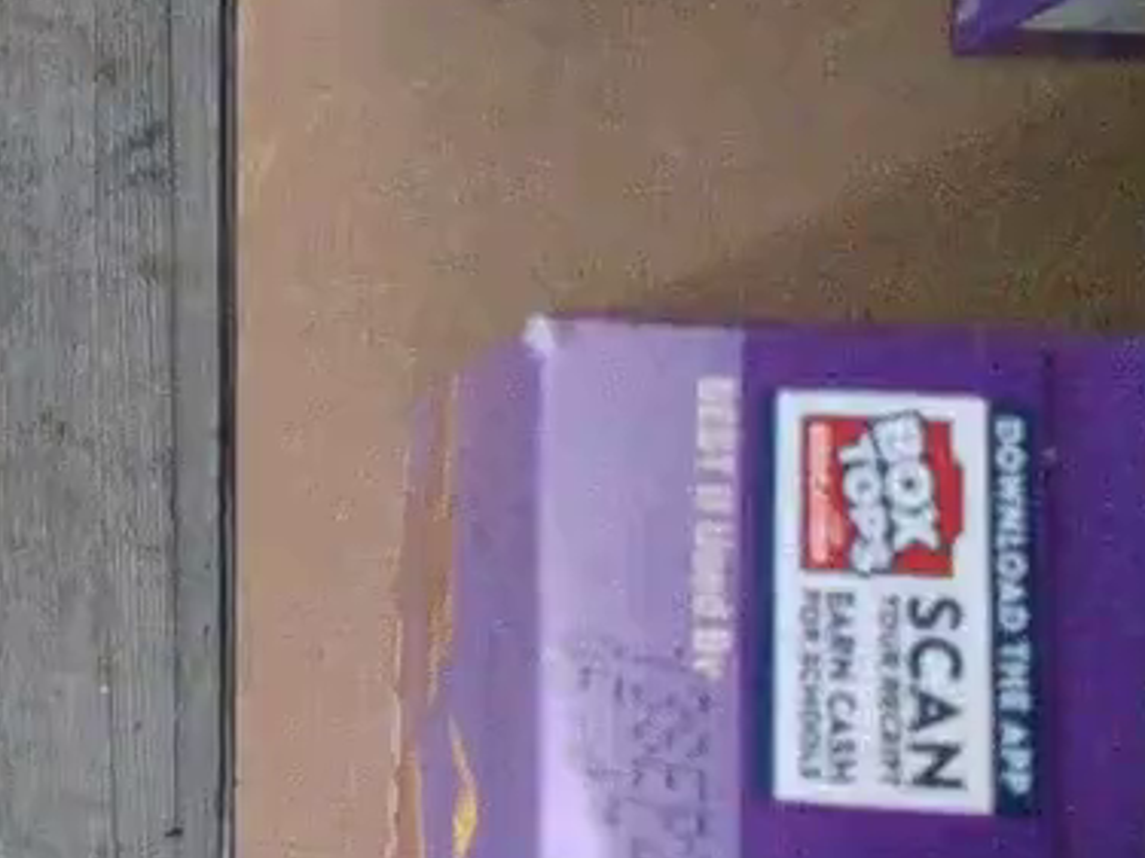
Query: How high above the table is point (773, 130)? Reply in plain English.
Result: Its height is 0.0 cm.
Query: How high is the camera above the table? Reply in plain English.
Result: It's 31.5 cm up.
